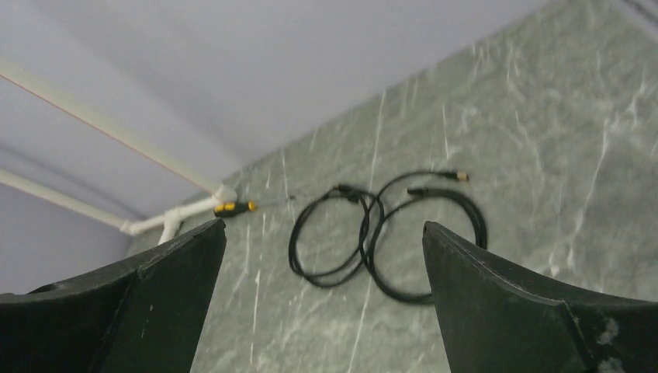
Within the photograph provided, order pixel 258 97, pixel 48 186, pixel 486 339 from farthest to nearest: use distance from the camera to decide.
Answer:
pixel 48 186 > pixel 258 97 > pixel 486 339

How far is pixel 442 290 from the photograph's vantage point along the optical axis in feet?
0.392

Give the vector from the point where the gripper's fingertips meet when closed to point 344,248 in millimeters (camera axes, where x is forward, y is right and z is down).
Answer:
(335, 19, 72)

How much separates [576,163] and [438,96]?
0.748ft

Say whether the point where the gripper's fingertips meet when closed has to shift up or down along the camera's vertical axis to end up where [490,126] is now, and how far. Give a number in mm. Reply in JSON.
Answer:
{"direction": "up", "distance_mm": 97}

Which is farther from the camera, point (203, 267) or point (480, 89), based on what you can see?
point (480, 89)

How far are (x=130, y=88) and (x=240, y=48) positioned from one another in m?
0.228

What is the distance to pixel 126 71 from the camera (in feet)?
1.898

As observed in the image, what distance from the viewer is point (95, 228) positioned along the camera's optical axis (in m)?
0.863

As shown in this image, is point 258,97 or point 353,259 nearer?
point 353,259

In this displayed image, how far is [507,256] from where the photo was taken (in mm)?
356

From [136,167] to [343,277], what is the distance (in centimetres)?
58.6

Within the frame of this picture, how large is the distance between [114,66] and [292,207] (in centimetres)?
38.8

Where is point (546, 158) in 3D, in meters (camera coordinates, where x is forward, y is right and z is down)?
(0.385, 0.244, -0.030)

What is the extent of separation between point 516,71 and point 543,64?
1.31 inches

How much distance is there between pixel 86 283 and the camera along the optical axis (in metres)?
0.077

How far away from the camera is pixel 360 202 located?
0.511 m

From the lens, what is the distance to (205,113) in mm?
653

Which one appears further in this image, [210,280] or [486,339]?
[210,280]

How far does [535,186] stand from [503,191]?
3.2 cm

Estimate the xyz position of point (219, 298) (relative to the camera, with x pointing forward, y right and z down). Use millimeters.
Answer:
(584, -202, 196)

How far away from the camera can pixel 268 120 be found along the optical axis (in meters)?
0.672

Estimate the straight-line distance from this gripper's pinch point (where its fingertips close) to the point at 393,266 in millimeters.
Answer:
300

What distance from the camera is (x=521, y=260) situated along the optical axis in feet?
1.134

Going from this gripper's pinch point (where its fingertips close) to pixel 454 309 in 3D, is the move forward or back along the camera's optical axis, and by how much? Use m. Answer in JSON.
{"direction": "back", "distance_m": 0.042}

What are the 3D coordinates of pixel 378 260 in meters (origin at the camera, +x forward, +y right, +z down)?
(0.442, 0.057, 0.099)

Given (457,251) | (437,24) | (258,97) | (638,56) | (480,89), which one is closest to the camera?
(457,251)
